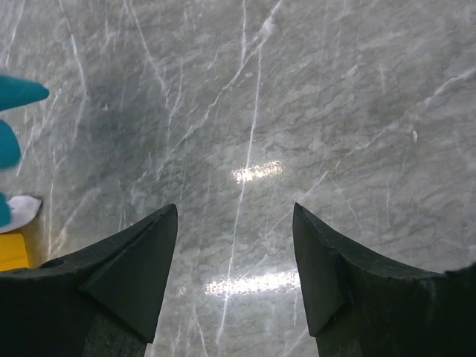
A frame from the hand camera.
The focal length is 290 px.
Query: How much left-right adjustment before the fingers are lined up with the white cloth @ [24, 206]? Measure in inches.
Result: 12.2 inches to the left
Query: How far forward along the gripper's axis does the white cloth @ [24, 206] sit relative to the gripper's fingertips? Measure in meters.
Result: 0.148 meters
